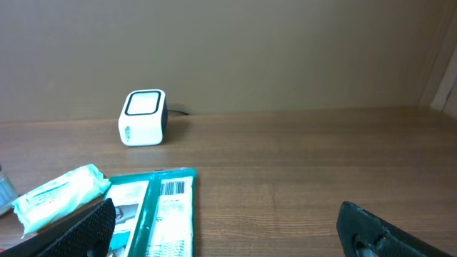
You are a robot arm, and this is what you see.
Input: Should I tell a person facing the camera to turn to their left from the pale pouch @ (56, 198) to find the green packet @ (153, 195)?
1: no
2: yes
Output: 2
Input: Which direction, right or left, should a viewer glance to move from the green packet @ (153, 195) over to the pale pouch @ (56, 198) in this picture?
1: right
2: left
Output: 2
